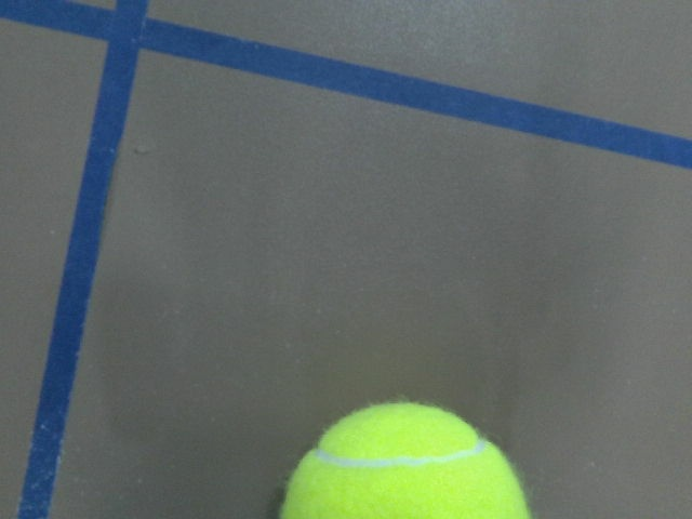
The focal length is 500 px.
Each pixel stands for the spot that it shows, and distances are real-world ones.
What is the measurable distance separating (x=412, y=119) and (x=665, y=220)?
0.323 ft

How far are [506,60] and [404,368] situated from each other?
0.112 metres

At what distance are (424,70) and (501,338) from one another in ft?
0.317

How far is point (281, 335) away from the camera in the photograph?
170 millimetres

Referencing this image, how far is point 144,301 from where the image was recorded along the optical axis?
16.6 centimetres

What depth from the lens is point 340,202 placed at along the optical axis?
16.9cm

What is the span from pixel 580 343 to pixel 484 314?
3.7 centimetres

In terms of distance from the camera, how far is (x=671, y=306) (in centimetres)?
18.1

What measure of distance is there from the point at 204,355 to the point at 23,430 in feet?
0.214

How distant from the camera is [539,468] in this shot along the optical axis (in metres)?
0.180

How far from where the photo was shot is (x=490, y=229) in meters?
0.174

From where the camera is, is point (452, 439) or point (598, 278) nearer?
point (452, 439)

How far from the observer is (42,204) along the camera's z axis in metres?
0.162

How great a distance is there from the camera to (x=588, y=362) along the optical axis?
179 mm

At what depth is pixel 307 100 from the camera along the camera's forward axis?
0.167m

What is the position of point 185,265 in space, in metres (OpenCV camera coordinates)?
(-0.054, 0.003, 0.167)

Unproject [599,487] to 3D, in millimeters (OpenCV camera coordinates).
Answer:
(93, 84, 182)

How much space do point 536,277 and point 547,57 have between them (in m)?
0.076

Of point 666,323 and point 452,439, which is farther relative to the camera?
point 666,323

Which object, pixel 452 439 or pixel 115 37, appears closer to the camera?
pixel 452 439

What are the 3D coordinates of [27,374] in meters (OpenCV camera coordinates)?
(-0.106, 0.039, 0.165)
